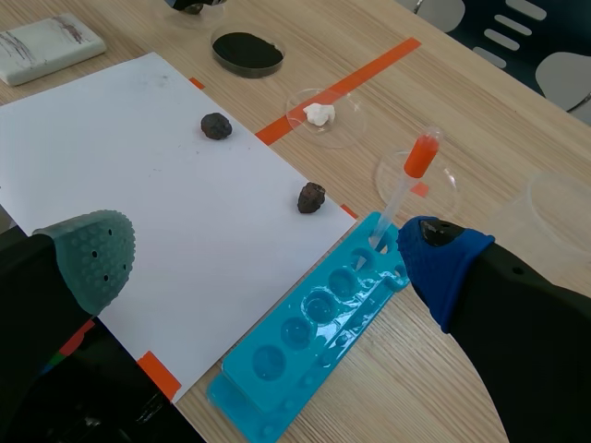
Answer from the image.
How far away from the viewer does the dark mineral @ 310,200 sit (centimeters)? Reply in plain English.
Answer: The estimated depth of the dark mineral @ 310,200 from the camera is 33 cm.
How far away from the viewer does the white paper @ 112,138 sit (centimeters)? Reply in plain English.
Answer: The estimated depth of the white paper @ 112,138 from the camera is 34 cm.
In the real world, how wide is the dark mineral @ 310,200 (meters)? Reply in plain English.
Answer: The physical width of the dark mineral @ 310,200 comes out to 0.02 m.
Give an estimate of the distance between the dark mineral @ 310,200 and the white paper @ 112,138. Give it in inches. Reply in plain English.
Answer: From the dark mineral @ 310,200 to the white paper @ 112,138 it is 8 in.
